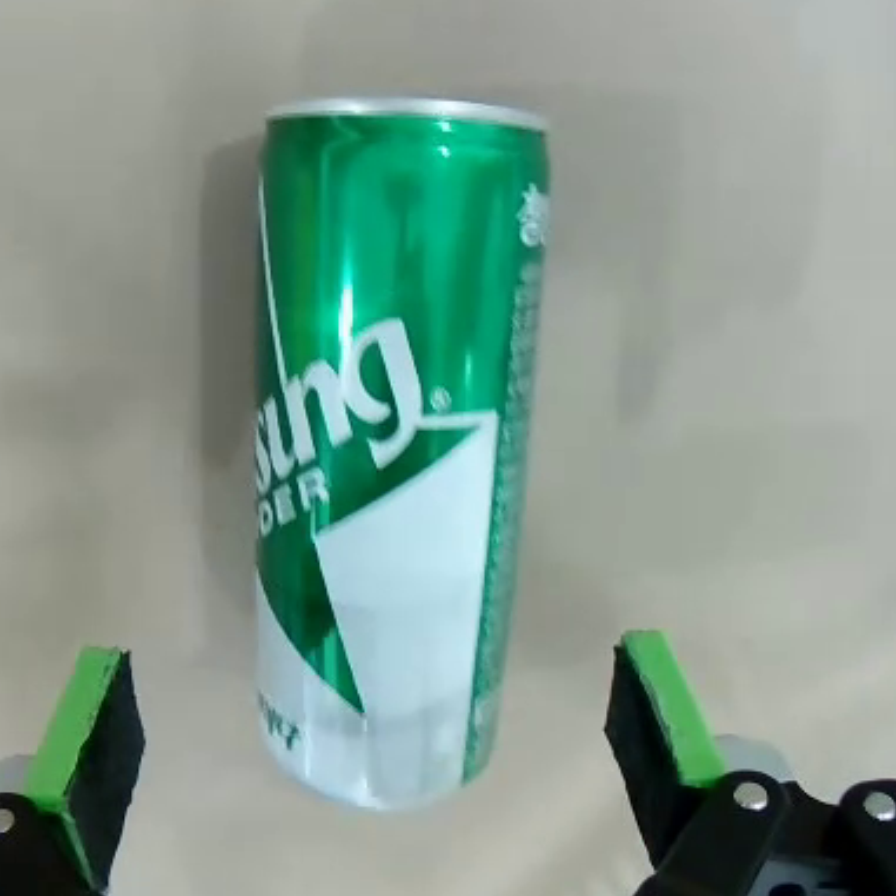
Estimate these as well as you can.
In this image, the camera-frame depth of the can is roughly 14 cm.
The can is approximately 5 cm in width.
